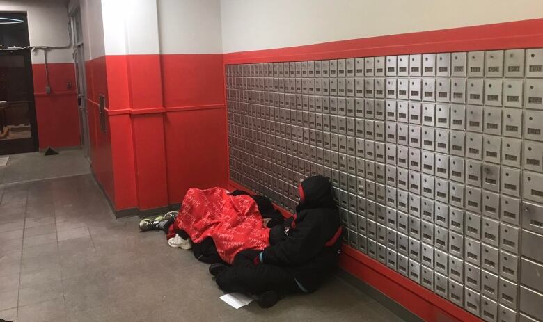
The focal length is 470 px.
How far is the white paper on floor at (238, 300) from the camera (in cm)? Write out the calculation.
Endpoints: (220, 296), (248, 304)
Actual size ≈ 17.1 cm
Size in pixels = √((248 − 220)² + (304 − 296)²) = 29 px
Depth = focal length × actual size ÷ size in pixels = 470 × 17.1 ÷ 29 = 277.1 cm
